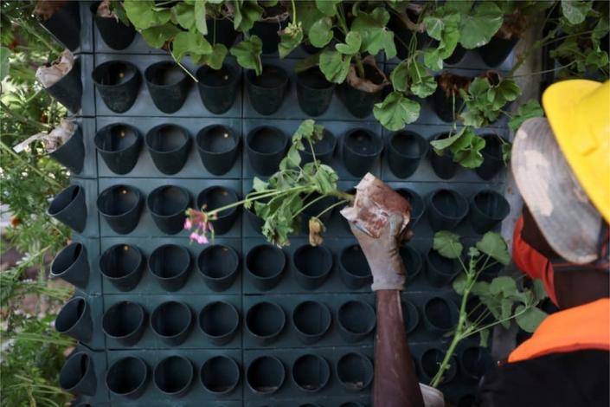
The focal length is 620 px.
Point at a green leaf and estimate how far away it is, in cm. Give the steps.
Pixel: (396, 111)
Endpoints: (373, 113), (419, 109)
Size in the image = sqrt((419 - 373)^2 + (113 - 109)^2) = 46 px
Actual size ≈ 9.2 cm
Distance = focal length * actual size / size in the image = 620 * 9.2 / 46 = 124.0 cm
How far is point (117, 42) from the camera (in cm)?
133.7
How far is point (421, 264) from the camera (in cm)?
143.2
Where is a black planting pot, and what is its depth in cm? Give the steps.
Pixel: (68, 88)
Endpoints: (66, 107), (75, 58)
Size in the image = sqrt((75 - 66)^2 + (107 - 58)^2) = 50 px
Actual size ≈ 10.9 cm
Distance = focal length * actual size / size in the image = 620 * 10.9 / 50 = 135.2 cm
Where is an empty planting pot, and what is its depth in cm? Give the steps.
Pixel: (117, 84)
Endpoints: (109, 61), (126, 110)
Size in the image = sqrt((126 - 109)^2 + (110 - 61)^2) = 52 px
Actual size ≈ 11.3 cm
Distance = focal length * actual size / size in the image = 620 * 11.3 / 52 = 134.7 cm
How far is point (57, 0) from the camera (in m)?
1.304
